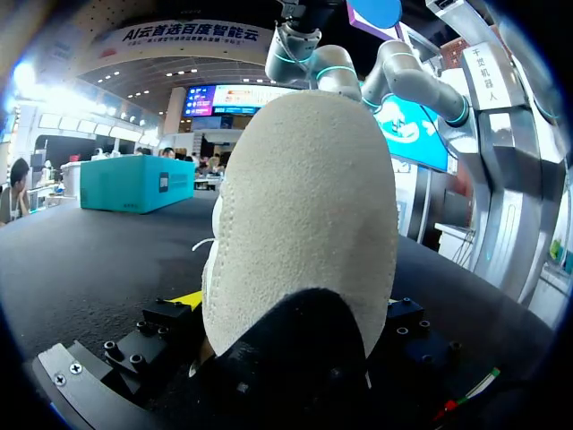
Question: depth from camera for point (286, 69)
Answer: 33.8 cm.

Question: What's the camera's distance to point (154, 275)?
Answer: 15.1 cm.

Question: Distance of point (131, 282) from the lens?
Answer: 12.8 cm.

